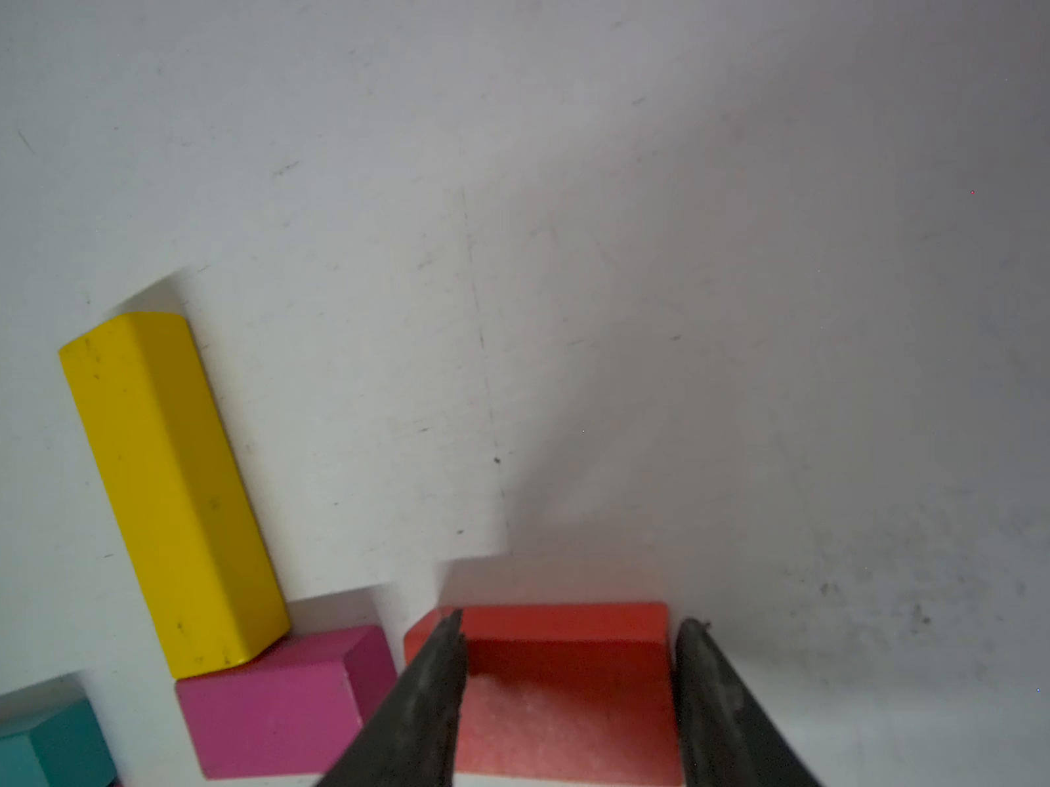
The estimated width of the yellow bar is 33mm.
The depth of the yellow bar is 112mm.
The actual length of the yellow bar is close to 89mm.
